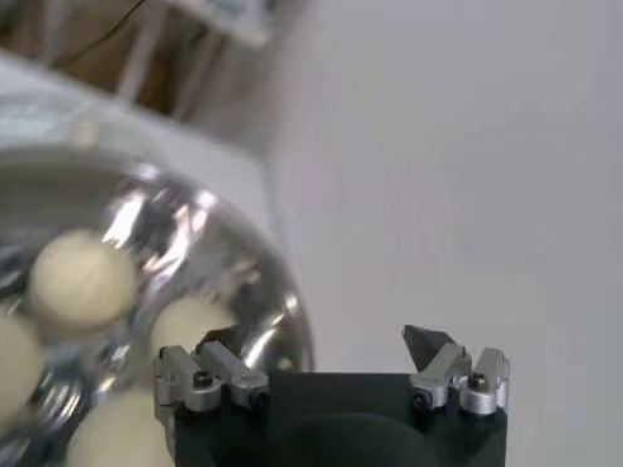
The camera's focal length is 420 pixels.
distance from camera to the steamer @ column 48, row 317 = 31.1 cm
the point at column 359, row 31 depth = 72.0 cm
viewer distance to the point at column 489, row 235 = 41.9 cm
